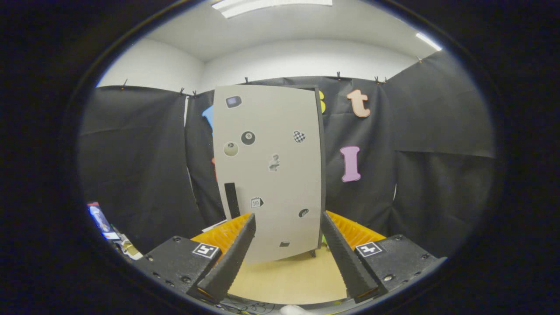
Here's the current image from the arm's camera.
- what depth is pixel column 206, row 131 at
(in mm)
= 994
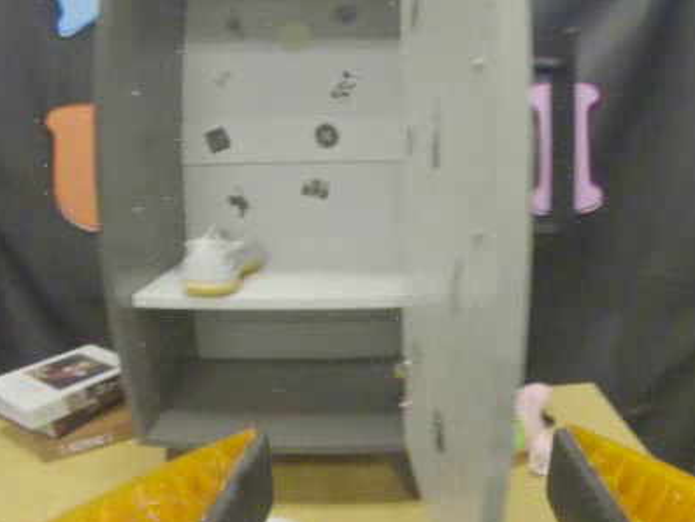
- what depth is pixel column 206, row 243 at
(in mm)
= 645
